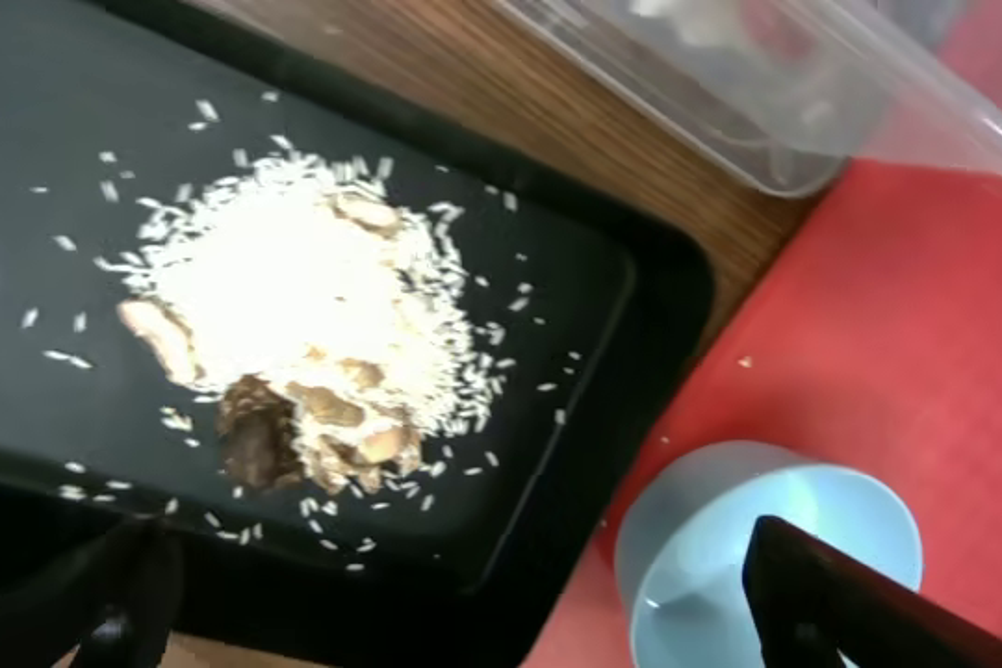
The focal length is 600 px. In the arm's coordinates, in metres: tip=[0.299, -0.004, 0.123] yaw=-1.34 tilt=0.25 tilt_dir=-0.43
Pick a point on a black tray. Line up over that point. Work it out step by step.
Black tray: at (43, 82)
Going straight down, the gripper lands at: (406, 337)
Error right in the image ≈ -0.109 m
Error up in the image ≈ 0.083 m
Image right, in the arm's axes = (cos(yaw), sin(yaw)) = (cos(-1.34), sin(-1.34)) = (0.229, -0.973)
Image up, in the arm's axes = (-sin(yaw), cos(yaw)) = (0.973, 0.229)
Move = error right × image right + error up × image up = -0.109 × (0.229, -0.973) + 0.083 × (0.973, 0.229) = (0.056, 0.125) m
Target = tip + move = (0.299, -0.004) + (0.056, 0.125) = (0.355, 0.121) m
Length of the move = √(0.056² + 0.125²) = 0.137 m
Lined up before moving (within 0.02 m)? 0.137 ≥ 0.02, so no
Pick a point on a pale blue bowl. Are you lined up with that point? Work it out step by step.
Pale blue bowl: at (735, 481)
Going straight down, the gripper lands at: (406, 337)
Error right in the image ≈ 0.114 m
Error up in the image ≈ -0.047 m
Image right, in the arm's axes = (cos(yaw), sin(yaw)) = (cos(-1.34), sin(-1.34)) = (0.229, -0.973)
Image up, in the arm's axes = (-sin(yaw), cos(yaw)) = (0.973, 0.229)
Move = error right × image right + error up × image up = 0.114 × (0.229, -0.973) + (-0.047) × (0.973, 0.229) = (-0.020, -0.122) m
Target = tip + move = (0.299, -0.004) + (-0.020, -0.122) = (0.279, -0.126) m
Length of the move = √((-0.020)² + (-0.122)²) = 0.124 m
Lined up (within 0.02 m)? 0.124 ≥ 0.02, so no
